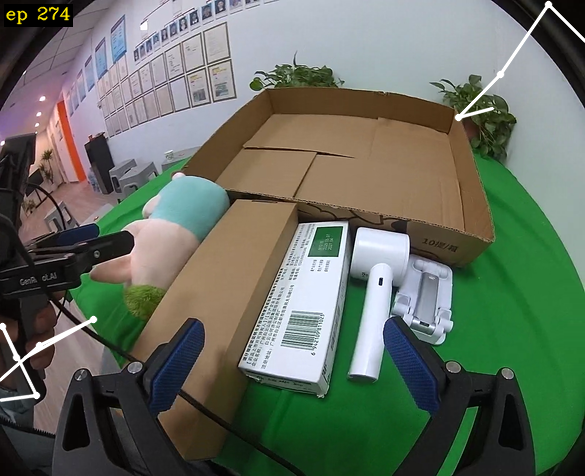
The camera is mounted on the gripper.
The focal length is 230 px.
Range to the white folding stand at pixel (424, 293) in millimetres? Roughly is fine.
203
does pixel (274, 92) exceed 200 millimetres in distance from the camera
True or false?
True.
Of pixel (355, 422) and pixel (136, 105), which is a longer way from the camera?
pixel (136, 105)
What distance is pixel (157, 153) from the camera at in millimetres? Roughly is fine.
2075
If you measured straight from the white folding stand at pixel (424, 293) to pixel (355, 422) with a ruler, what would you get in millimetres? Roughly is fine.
144
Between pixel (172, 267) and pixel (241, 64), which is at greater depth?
pixel (241, 64)
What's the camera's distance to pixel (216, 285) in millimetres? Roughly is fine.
184
